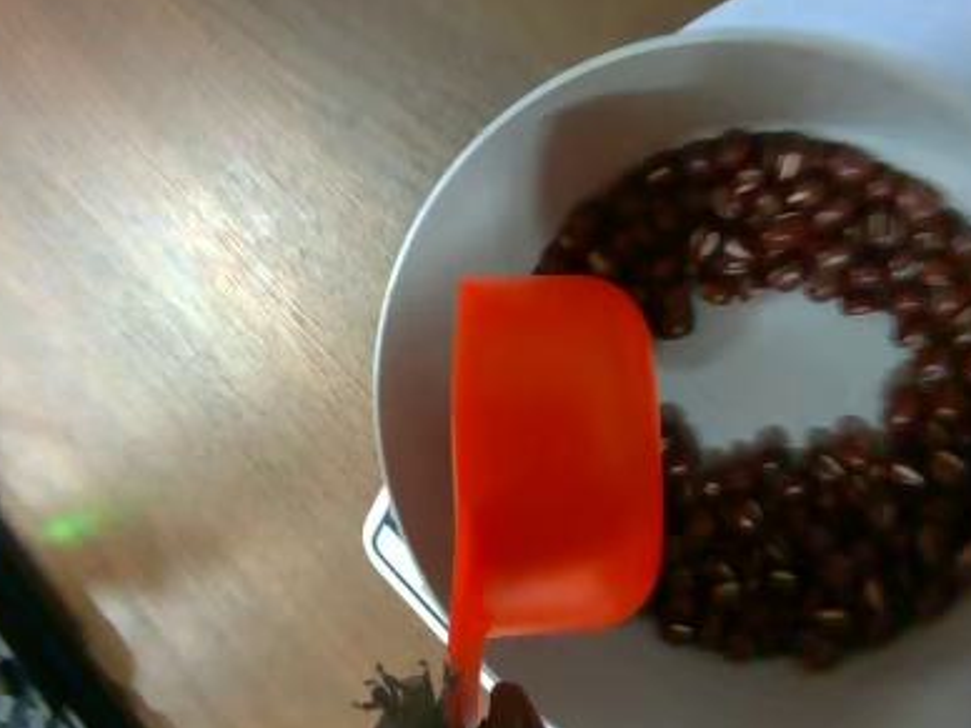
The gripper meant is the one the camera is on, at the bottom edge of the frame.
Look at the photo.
**the move, not forward, that aims the claw at the beans near column 934, row 303? Use centimeters. Answer in JSON. Positive means left and up.**
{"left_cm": -7.7, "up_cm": 3.3}

**How far does the beans near column 934, row 303 lie from the point of view of this shot? Use centimeters. Answer in JSON.**
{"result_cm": 13.6}

